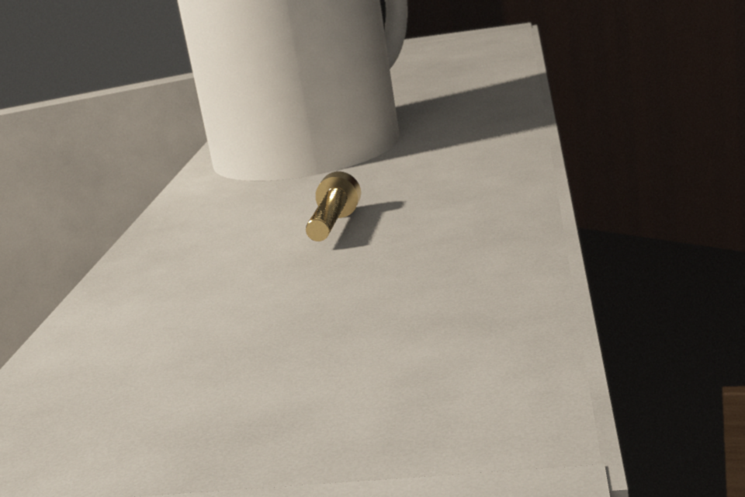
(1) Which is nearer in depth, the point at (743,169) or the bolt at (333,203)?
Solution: the bolt at (333,203)
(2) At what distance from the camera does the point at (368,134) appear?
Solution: 43.7 centimetres
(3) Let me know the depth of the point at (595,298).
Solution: 374.3 centimetres
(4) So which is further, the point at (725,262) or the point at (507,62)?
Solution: the point at (725,262)
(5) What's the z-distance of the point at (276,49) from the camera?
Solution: 41.3 centimetres
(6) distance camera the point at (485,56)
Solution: 60.0 centimetres
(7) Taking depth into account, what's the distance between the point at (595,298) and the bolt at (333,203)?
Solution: 348.1 centimetres
